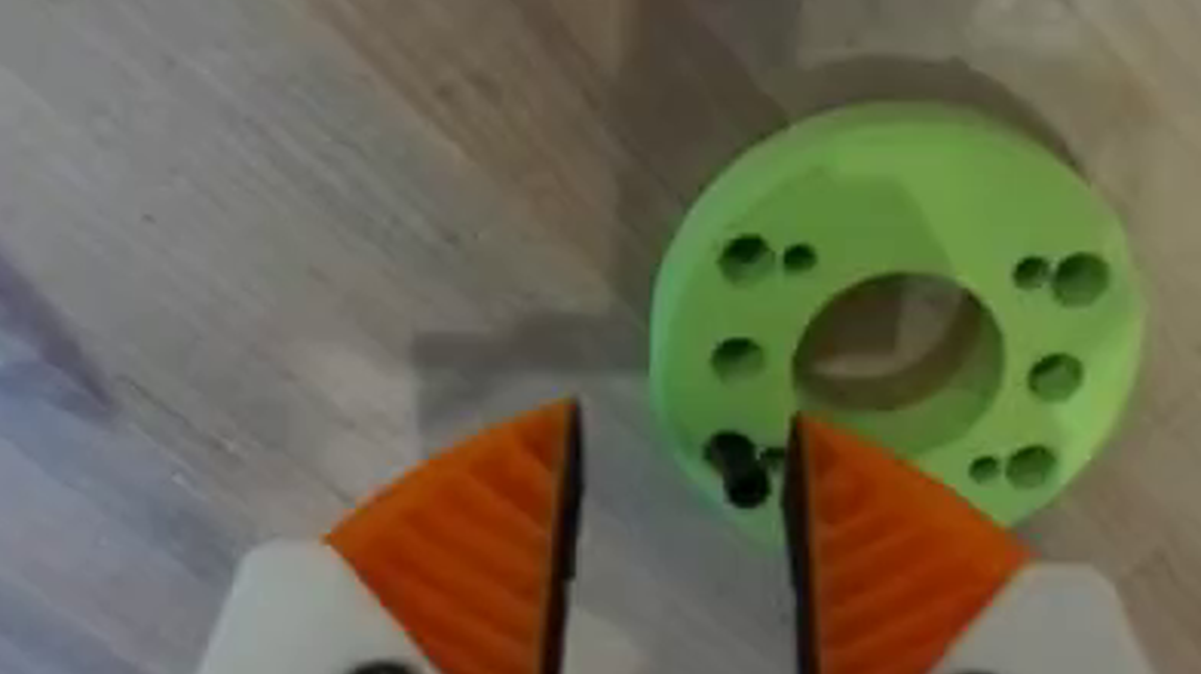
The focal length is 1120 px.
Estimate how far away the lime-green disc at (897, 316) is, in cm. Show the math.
True span: about 8.5 cm
Edges: (654, 332), (1140, 301)
Span in pixels = sqrt((1140 - 654)^2 + (332 - 301)^2) = 487 px
Depth = focal length * true span / span in pixels = 1120 * 8.5 / 487 = 19.5 cm
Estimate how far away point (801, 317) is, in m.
0.20
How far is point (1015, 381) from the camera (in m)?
0.20
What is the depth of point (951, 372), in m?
0.21
